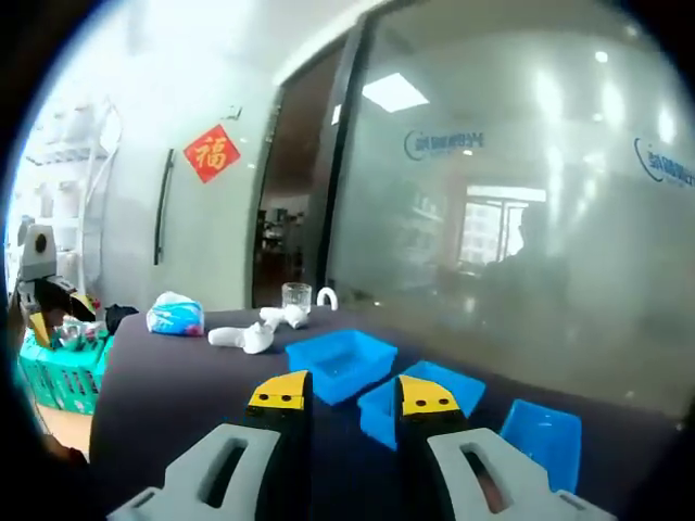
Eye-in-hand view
point (513, 323) vs point (294, 361), which is further away point (513, 323)
camera to point (277, 187) distance pls
A rough figure will do. 1.40 metres
I want to know how far point (509, 138) is from point (425, 136). A rough figure will do. 0.24 metres
Next: depth of point (425, 136) minus depth of point (509, 138). A rough figure will do. 0.17 metres
